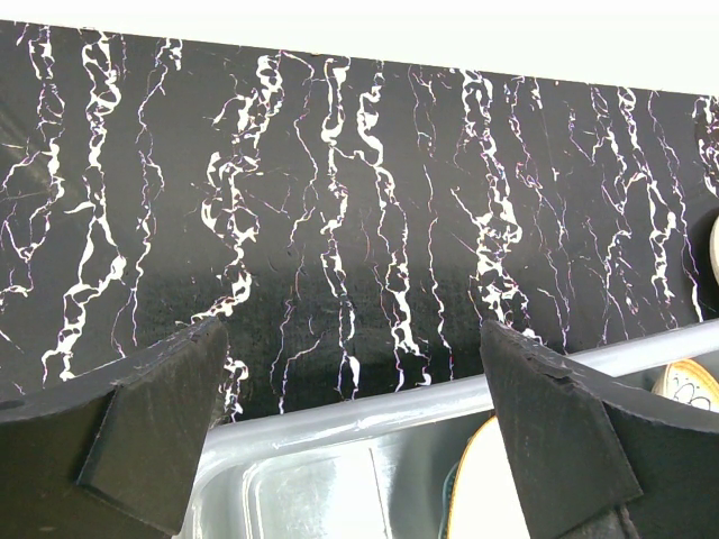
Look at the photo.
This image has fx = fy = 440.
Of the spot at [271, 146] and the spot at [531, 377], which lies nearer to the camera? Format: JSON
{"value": "spot at [531, 377]"}
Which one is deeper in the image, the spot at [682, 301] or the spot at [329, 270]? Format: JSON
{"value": "spot at [682, 301]"}
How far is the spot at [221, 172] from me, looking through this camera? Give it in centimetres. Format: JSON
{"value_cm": 41.8}
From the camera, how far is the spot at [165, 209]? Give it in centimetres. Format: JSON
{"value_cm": 39.8}
